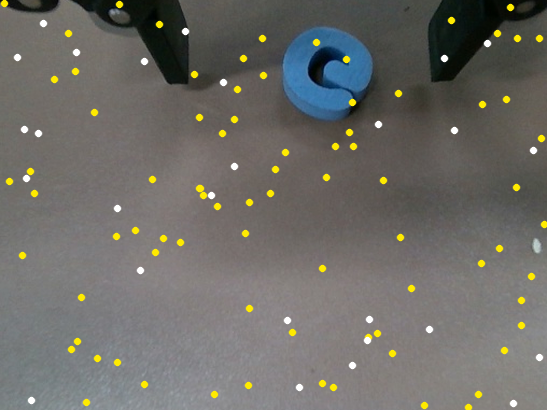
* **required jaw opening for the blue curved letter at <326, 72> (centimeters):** 3
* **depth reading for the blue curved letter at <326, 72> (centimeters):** 15
